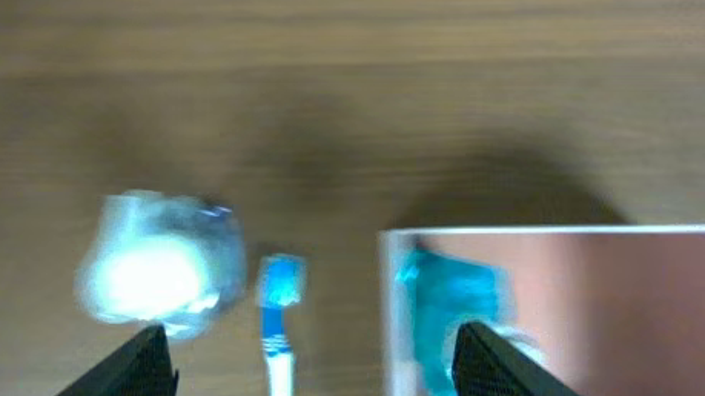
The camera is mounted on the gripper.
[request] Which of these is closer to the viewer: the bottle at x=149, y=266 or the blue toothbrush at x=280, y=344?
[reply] The bottle is closest.
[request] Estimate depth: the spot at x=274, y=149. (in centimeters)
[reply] 38.9 centimeters, roughly.
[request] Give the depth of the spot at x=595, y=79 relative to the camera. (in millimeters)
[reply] Maybe 396 millimeters.
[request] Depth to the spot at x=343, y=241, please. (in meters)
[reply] About 0.385 meters from the camera.
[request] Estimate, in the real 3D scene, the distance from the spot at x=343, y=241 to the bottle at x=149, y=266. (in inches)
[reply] Around 6.8 inches, point to point.
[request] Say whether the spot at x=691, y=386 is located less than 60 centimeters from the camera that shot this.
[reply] Yes.
